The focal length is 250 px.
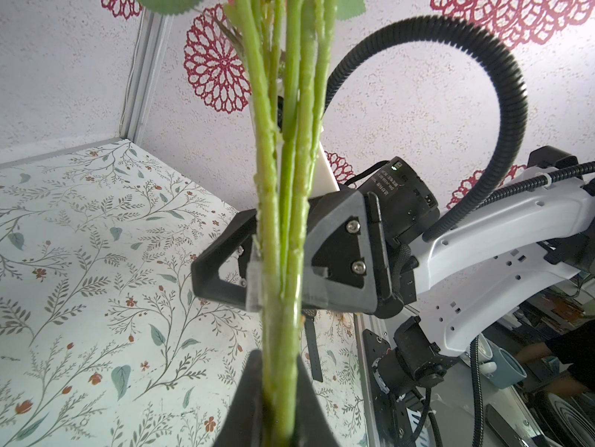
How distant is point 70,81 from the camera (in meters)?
0.445

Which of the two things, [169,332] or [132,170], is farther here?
[132,170]

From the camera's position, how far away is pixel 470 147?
0.613m

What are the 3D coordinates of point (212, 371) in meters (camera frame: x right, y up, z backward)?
(-0.116, -0.188, -0.332)

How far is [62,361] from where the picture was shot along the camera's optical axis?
0.251 meters

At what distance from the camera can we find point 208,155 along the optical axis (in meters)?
0.689

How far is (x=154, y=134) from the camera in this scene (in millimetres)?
677

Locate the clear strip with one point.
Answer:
(254, 284)

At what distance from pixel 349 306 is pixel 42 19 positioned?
58.9 centimetres

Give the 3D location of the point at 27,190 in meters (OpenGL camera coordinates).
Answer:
(-0.434, 0.049, -0.368)

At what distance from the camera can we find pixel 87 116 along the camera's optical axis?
1.711 feet

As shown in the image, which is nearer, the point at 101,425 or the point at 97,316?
the point at 101,425

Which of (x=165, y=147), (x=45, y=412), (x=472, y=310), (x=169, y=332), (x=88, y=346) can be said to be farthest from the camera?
(x=165, y=147)

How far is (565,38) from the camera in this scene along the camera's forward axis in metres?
0.521

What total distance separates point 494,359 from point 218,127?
94.1cm

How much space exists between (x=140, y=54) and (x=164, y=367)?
0.636 metres

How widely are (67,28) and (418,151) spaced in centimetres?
74.1

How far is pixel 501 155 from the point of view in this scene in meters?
0.126
